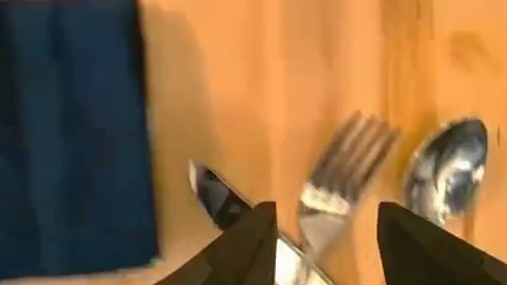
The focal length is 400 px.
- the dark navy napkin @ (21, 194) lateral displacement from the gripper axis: 12 centimetres left
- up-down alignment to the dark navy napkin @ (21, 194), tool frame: 2 centimetres down
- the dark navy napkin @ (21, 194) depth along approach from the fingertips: 6 centimetres
